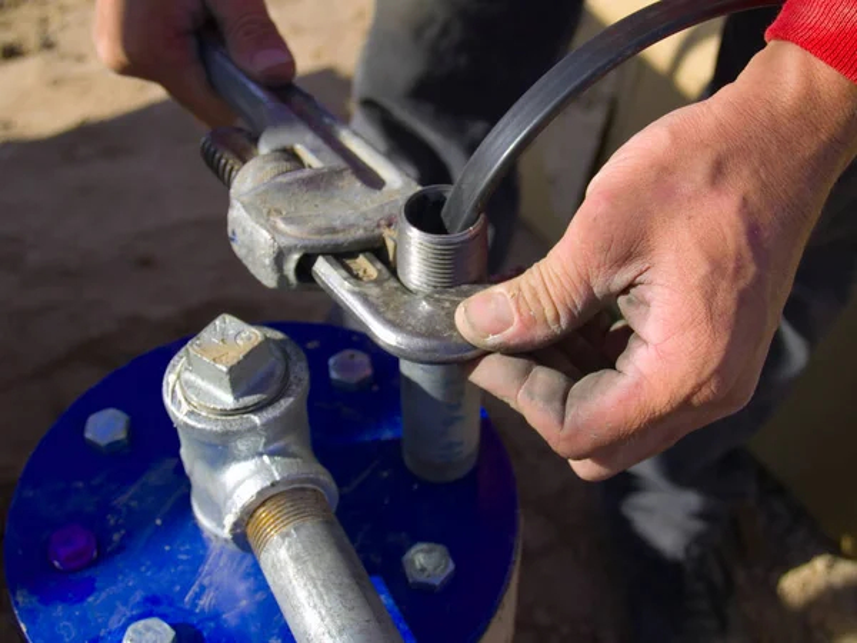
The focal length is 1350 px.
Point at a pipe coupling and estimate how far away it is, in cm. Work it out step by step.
Position in the image: (243, 423)
Edges: (232, 317), (246, 546)
Size in pixels = √((246 - 232)² + (546 - 317)²) = 229 px
Physical size ≈ 8.5 cm
Depth = focal length · physical size / size in pixels = 1350 · 8.5 / 229 = 50.1 cm
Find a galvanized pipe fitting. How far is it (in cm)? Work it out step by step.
Position in the image: (439, 383)
Edges: (436, 186), (442, 480)
Size in pixels = √((442 - 436)² + (480 - 186)²) = 294 px
Physical size ≈ 11.5 cm
Depth = focal length · physical size / size in pixels = 1350 · 11.5 / 294 = 52.8 cm
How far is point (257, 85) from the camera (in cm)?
62.9
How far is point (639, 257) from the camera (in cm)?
47.9
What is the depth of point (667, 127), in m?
0.485
